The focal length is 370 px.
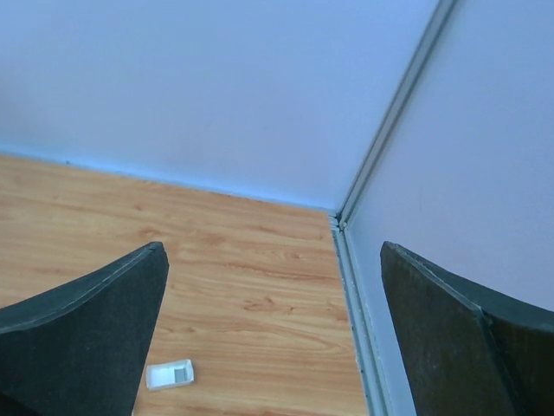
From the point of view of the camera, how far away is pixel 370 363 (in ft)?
1.961

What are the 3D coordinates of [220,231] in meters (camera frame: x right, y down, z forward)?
(-0.110, 0.046, 0.723)

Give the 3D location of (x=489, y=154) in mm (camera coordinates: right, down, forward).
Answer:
(267, -67, 465)

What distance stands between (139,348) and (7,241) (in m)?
0.607

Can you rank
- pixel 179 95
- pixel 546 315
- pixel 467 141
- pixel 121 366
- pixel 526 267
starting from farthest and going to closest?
pixel 179 95, pixel 467 141, pixel 526 267, pixel 121 366, pixel 546 315

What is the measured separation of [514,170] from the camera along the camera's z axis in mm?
423

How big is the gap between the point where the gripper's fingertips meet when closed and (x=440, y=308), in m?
0.073

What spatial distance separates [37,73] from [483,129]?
2.409 feet

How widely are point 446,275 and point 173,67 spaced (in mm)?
660

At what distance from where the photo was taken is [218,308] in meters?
0.594

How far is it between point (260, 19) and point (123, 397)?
62.9 cm

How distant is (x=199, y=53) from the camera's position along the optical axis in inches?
25.45

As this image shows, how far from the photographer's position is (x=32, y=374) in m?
0.067

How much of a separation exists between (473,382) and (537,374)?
0.87 inches

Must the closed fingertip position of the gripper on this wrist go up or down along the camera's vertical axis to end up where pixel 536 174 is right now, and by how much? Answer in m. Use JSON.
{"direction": "up", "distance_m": 0.053}

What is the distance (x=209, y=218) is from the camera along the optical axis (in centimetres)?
74.4

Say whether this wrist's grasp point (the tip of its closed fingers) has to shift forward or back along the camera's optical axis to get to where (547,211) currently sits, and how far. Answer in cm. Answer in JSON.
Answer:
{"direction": "forward", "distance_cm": 22.4}

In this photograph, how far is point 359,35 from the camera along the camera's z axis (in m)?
0.640

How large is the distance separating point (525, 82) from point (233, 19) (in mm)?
439

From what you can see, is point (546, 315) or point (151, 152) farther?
point (151, 152)

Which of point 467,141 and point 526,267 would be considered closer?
point 526,267

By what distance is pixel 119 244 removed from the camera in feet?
2.089

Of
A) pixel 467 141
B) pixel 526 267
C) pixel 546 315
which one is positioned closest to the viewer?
pixel 546 315

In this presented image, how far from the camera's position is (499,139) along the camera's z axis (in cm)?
45.4

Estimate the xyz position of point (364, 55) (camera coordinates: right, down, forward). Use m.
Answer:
(0.157, -0.272, 0.662)

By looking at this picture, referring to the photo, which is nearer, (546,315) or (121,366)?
(546,315)

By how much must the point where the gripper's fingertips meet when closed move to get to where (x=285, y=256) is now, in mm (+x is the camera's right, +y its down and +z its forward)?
(22, 75, 569)
